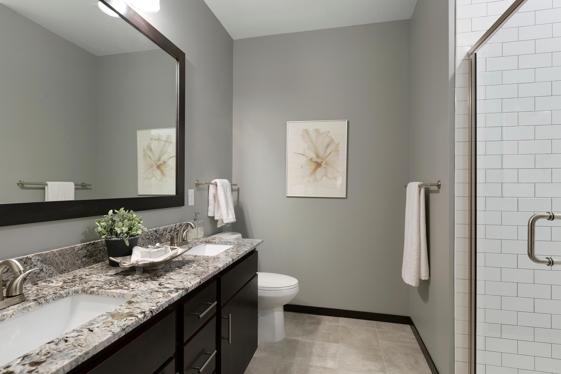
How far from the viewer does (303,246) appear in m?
2.63

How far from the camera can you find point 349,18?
94.3 inches

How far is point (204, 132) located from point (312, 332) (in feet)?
5.97

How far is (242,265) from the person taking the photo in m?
1.58

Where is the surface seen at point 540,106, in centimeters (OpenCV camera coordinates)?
(105, -32, 113)

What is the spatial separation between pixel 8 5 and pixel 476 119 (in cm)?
202

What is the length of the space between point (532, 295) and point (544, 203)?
40 centimetres

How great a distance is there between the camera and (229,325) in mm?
1396

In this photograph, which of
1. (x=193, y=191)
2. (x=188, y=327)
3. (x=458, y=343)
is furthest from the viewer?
(x=193, y=191)

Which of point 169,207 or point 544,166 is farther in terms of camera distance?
point 169,207

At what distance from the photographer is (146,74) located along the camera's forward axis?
1.57 meters

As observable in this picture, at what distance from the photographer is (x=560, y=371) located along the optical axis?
1.07 metres

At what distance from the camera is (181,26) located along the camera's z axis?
1871 mm

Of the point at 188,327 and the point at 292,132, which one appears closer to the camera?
the point at 188,327

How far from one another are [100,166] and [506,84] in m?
1.90

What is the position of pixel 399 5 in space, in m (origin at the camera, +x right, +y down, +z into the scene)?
(0.94, -1.43, 2.22)

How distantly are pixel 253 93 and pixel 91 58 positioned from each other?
5.37ft

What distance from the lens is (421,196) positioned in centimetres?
192

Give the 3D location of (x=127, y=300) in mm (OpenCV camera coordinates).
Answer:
(-475, 355, 876)

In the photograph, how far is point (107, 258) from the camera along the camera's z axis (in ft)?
4.19

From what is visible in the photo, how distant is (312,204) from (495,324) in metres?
1.53

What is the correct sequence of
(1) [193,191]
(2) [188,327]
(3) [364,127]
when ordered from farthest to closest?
(3) [364,127], (1) [193,191], (2) [188,327]

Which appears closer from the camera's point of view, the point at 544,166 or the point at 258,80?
the point at 544,166
